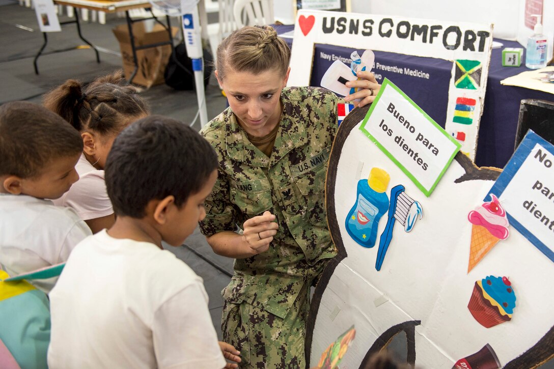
Q: Am I right that the cupcake cutout at <492, 301> is wider than 0.05 meters? Reply YES or NO.
A: YES
Q: What is the maximum extent of the hand sanitizer dispenser? I need it in m.
A: roughly 0.19 meters
Q: What width must the gripper clear to close on the ice cream cone cutout at <486, 229>? I need it in m.
A: roughly 0.10 meters
Q: Width across the hand sanitizer dispenser, please. I need it in m.
A: roughly 0.07 meters
Q: Identify the one closer to the camera: the hand sanitizer dispenser or the cupcake cutout at <492, 301>.
A: the cupcake cutout
Q: Can u tell how long the ice cream cone cutout at <486, 229> is
I need it in m.
A: roughly 0.18 meters
